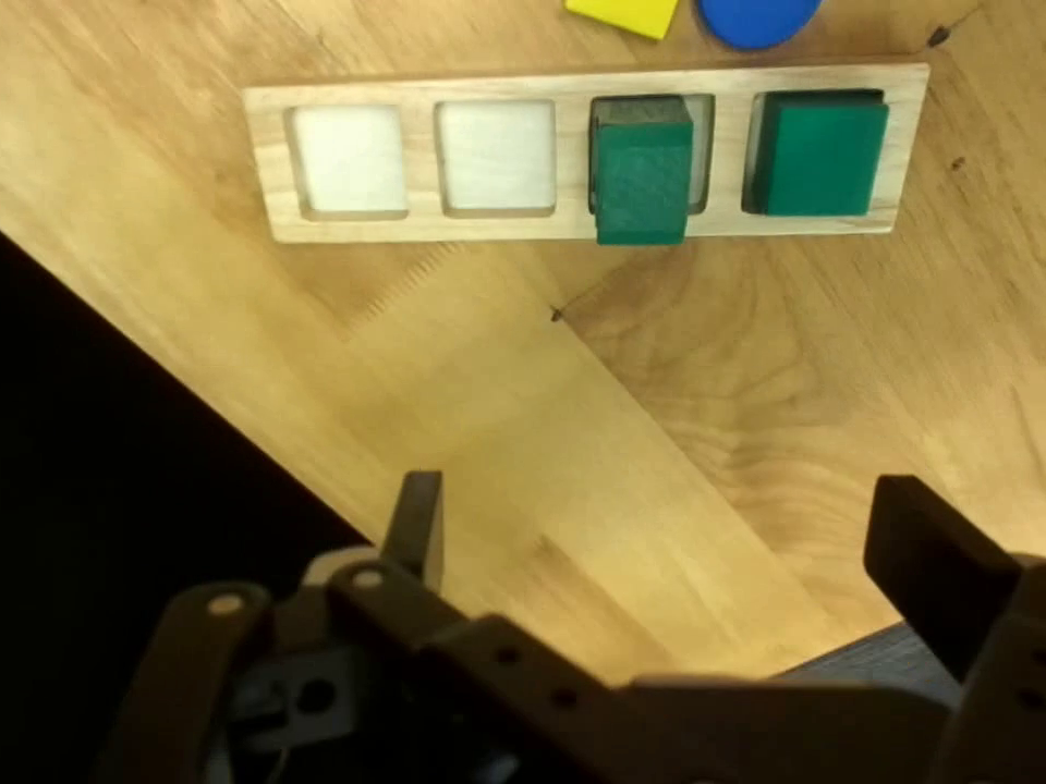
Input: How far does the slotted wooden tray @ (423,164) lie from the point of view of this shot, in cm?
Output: Approximately 27.0 centimeters.
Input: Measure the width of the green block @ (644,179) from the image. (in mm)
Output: It's about 28 millimeters across.
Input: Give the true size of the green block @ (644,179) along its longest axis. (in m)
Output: Probably 0.043 meters.
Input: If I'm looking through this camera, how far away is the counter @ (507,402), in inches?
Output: About 13.1 inches.
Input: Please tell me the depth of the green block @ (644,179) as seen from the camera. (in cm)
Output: The green block @ (644,179) sits about 23.1 centimeters away.
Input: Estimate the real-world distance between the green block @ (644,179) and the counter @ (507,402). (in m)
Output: Looks like 0.128 meters.
